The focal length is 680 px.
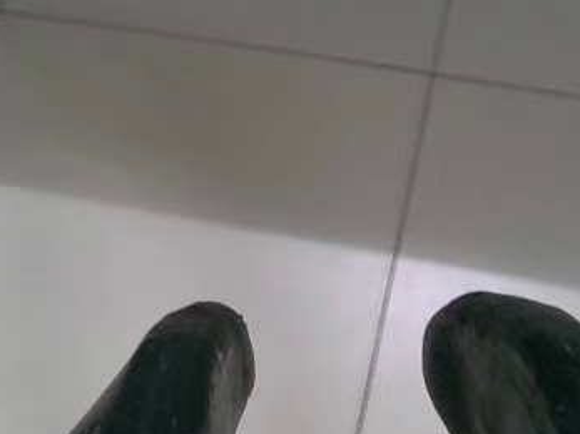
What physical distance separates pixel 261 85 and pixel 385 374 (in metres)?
0.412

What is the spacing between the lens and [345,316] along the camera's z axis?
0.750 meters

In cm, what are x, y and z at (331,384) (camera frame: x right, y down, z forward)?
(4.5, 17.9, 71.2)

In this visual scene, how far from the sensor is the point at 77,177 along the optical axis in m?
0.867

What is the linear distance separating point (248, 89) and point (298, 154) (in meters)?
0.119

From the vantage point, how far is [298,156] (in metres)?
0.854

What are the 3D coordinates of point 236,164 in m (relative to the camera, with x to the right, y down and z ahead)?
(-0.067, -0.066, 0.856)

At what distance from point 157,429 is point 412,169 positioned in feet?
2.601

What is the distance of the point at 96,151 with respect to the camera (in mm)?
880

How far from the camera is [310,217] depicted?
2.675 ft

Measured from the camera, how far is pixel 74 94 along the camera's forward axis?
0.917 metres

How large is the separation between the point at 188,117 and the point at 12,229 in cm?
26.3

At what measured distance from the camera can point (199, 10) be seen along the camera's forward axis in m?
0.960

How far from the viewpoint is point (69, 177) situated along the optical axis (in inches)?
34.18

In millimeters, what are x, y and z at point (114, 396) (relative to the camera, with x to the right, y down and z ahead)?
(-18, 19, 69)

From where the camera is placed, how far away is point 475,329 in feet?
0.270

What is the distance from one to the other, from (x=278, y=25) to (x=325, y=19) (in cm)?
6.4

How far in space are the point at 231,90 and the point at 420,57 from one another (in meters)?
0.252
